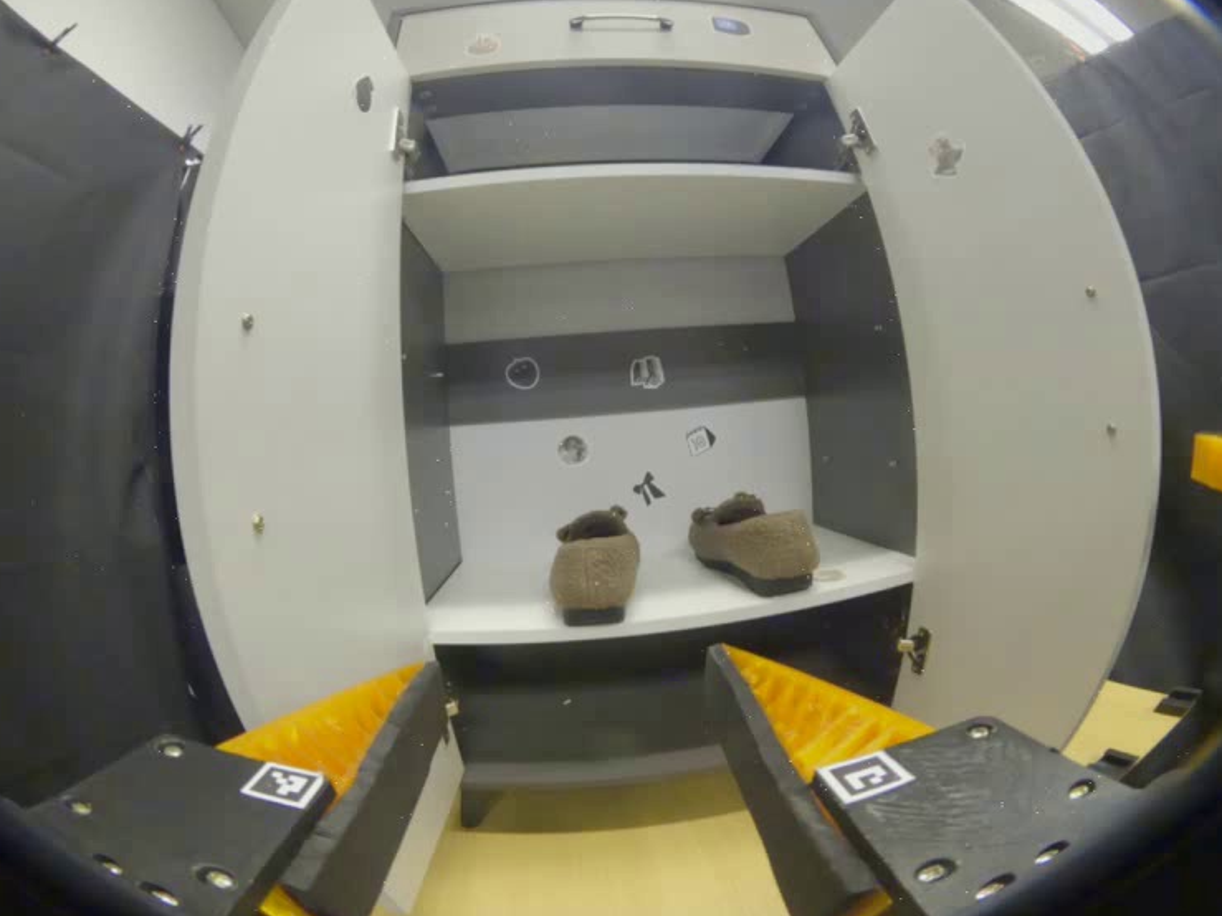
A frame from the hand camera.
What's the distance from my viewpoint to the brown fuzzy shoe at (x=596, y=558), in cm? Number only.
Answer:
43.2
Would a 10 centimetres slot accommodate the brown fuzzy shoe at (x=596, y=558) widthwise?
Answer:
yes
